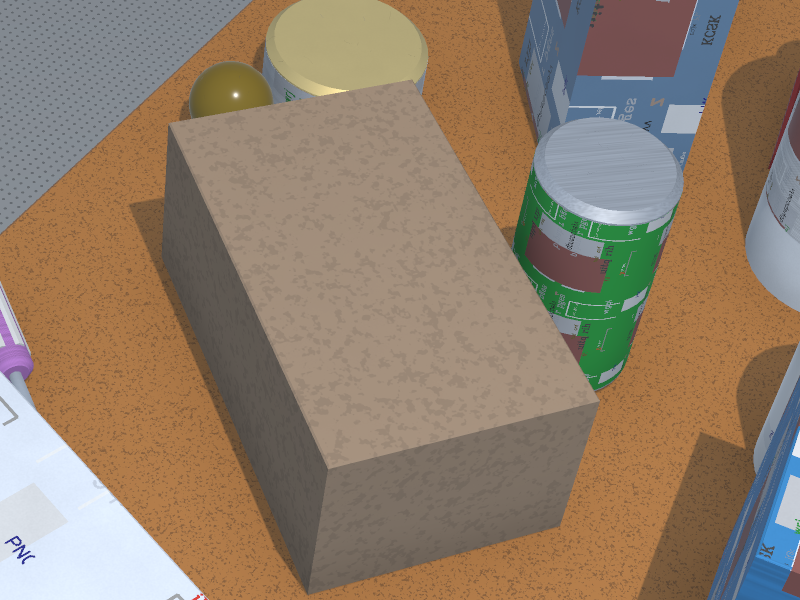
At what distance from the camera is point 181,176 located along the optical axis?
2.830ft

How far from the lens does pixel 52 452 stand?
64.9cm

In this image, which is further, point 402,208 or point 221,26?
point 221,26

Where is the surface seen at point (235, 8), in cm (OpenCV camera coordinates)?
(-19.5, -34.5, 228.5)

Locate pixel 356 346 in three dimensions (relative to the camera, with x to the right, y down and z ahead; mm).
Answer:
(-18, 19, 789)

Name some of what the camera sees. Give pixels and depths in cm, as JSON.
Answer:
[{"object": "box", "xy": [370, 333], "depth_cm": 79.5}]

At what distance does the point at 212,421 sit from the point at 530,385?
160 millimetres

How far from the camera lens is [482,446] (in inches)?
30.63

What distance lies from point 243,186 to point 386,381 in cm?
12.2

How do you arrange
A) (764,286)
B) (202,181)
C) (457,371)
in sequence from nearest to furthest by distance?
1. (457,371)
2. (202,181)
3. (764,286)

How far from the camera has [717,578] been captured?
81.2cm

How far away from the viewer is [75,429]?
2.804 ft

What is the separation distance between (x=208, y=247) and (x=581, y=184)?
0.17m

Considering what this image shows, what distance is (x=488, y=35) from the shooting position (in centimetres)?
107.3

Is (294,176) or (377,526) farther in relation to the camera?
(294,176)

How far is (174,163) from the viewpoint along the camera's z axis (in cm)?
86.9

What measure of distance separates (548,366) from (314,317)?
99mm

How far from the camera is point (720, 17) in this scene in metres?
0.92
